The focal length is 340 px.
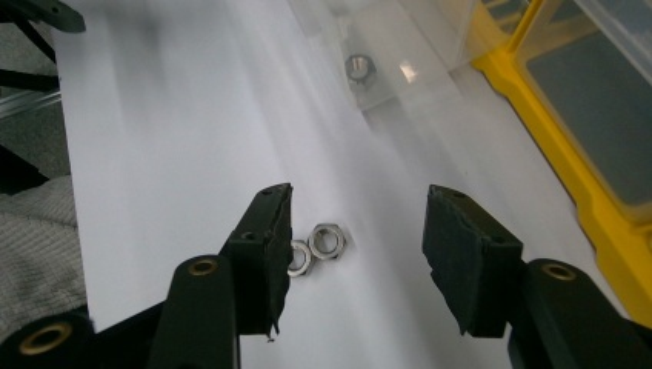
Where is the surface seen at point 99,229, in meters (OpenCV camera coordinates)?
(-0.159, 0.032, 0.234)

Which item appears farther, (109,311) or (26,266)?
(26,266)

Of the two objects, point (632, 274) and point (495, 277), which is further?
point (632, 274)

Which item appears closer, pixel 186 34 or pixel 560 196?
pixel 560 196

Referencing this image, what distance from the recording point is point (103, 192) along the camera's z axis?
9.55 inches

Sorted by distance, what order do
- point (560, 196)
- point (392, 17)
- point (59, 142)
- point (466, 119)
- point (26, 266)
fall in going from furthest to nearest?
1. point (59, 142)
2. point (26, 266)
3. point (392, 17)
4. point (466, 119)
5. point (560, 196)

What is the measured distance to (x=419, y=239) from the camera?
203 millimetres

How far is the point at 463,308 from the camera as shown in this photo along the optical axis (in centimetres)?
7.7

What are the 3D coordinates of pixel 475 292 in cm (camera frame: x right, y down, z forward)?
(3.3, 2.4, 7.2)

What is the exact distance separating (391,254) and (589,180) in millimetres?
114

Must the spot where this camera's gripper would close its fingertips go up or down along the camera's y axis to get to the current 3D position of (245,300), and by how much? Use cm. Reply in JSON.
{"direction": "down", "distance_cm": 1.9}

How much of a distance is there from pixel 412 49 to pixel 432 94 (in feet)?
0.130

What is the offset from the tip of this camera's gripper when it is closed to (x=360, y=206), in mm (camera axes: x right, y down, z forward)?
(14, 8, 102)

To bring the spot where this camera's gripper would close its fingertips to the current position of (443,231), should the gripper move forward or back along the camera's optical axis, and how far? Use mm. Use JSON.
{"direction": "back", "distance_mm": 24}

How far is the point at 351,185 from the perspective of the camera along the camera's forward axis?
0.721ft

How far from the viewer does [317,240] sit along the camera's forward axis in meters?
0.207

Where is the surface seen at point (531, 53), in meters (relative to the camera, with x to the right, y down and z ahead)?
(0.117, -0.075, 0.188)

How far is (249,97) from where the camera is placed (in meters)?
0.253

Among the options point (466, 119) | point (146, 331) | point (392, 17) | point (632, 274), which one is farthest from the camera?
point (392, 17)

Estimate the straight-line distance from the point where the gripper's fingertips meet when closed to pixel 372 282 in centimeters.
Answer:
10.3

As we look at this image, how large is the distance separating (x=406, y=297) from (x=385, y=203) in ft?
0.189

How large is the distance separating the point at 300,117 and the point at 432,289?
0.471 ft

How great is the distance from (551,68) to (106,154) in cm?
30.1

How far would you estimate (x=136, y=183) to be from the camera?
24.2cm

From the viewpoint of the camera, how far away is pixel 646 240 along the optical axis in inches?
6.49

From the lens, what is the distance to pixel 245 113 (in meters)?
0.249

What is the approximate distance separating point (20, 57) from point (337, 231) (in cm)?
156.5
